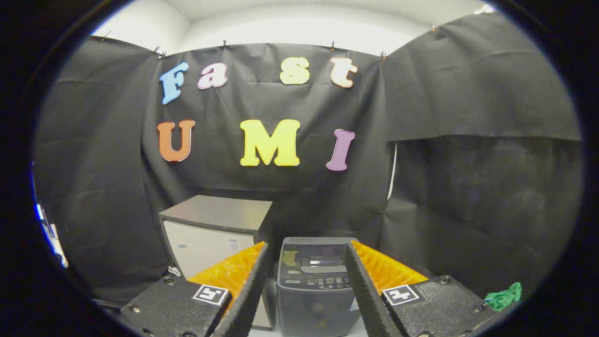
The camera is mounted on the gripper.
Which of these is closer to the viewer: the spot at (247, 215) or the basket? I don't see the basket anywhere in the frame.
By what amount is the spot at (400, 229) deeper than the spot at (204, 208)? Report lengths in meters. Round it. Approximately 0.27 m.
how far the grey-topped pale cabinet near (213, 236) from the spot at (235, 81)
Report lengths in meters. Round it. 1.00 m or so.
Looking at this photo, is the spot at (237, 222) or the spot at (263, 117) farther from where the picture was taken? I think the spot at (263, 117).
